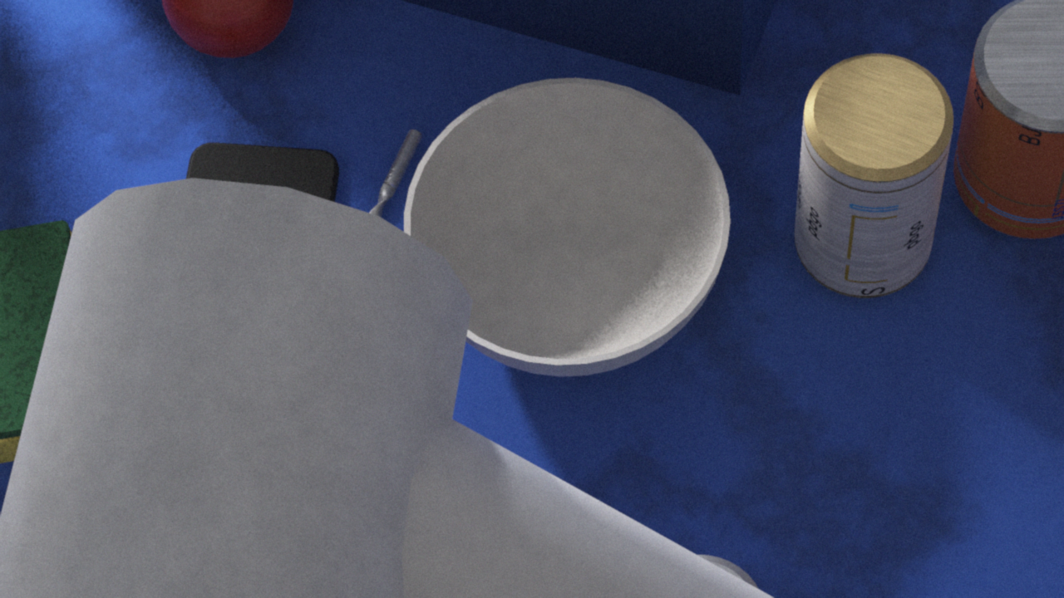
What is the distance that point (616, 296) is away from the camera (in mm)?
1248

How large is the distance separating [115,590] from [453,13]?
773 millimetres

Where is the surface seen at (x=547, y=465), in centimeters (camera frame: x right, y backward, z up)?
(0.7, -121.5, -7.8)

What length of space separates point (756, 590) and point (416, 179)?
0.56m

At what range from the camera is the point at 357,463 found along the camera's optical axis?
0.62 m

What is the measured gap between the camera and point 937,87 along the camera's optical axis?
1.16 m

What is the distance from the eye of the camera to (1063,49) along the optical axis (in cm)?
117.4

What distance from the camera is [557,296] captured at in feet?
4.10

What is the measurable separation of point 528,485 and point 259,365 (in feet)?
0.27

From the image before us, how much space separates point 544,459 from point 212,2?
281 mm

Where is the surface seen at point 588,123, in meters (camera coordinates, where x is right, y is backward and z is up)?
(0.027, -1.255, 0.085)

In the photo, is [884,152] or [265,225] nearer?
[265,225]

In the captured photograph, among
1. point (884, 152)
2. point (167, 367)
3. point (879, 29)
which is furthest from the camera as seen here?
point (879, 29)

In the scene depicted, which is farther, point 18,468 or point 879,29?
point 879,29

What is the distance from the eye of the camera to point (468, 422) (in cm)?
122.7

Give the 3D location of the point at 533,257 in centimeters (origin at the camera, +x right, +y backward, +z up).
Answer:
(0.1, -126.1, 2.0)

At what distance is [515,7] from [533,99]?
0.258ft

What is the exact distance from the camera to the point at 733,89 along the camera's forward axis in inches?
51.06

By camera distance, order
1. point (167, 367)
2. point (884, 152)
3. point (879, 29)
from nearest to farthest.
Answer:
point (167, 367) < point (884, 152) < point (879, 29)

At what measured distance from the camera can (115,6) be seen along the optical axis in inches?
52.92

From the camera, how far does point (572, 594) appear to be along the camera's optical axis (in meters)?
0.64

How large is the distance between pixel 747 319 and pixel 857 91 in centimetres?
14.1
